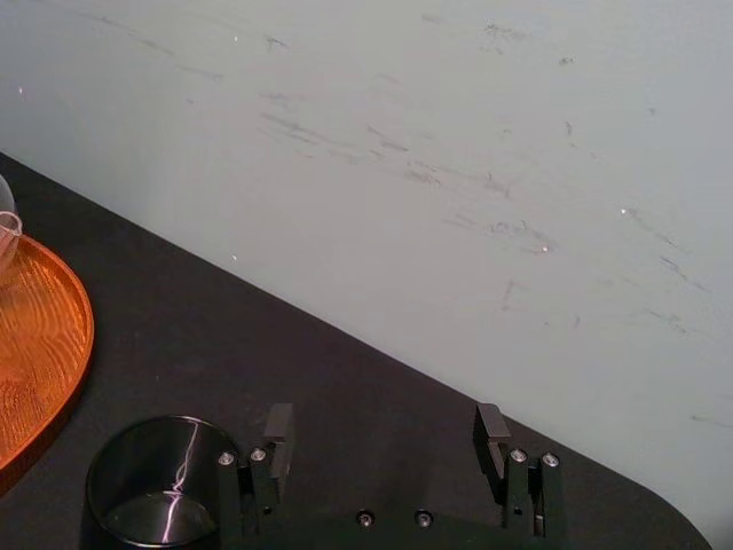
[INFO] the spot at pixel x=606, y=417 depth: 39.9 cm
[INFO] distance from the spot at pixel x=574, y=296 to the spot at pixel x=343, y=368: 20.3 cm
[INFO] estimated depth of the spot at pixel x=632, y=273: 35.5 cm
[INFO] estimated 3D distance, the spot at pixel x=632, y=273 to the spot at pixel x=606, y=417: 13.5 cm
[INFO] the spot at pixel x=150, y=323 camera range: 35.1 cm
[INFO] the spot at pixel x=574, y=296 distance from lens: 37.4 cm
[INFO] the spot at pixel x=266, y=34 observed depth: 38.0 cm
